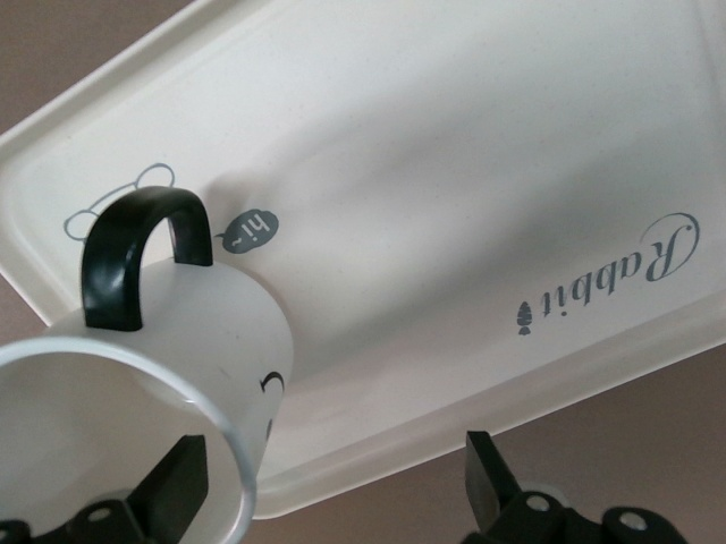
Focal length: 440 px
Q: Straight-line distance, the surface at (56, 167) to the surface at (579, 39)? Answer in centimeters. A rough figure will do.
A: 22 cm
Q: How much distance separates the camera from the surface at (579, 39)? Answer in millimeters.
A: 162 mm
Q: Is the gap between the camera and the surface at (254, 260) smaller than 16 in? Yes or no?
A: yes
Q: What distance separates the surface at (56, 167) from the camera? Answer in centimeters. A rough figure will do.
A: 19 cm
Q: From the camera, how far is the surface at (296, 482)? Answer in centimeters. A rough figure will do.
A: 24 cm
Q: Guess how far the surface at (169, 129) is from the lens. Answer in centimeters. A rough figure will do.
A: 18 cm
